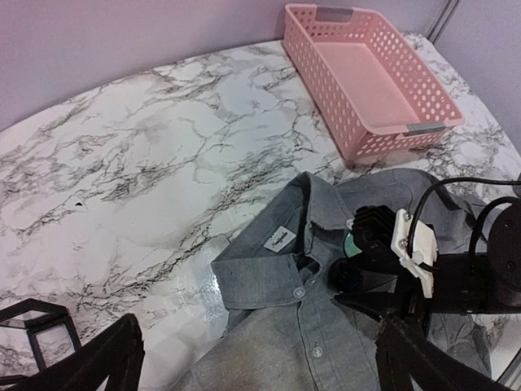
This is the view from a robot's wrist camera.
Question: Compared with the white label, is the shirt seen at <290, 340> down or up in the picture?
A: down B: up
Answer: A

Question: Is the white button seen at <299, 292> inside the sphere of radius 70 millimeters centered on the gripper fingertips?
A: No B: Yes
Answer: A

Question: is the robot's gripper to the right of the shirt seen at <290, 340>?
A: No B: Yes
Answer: A

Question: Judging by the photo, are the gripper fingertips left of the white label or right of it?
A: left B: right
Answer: A

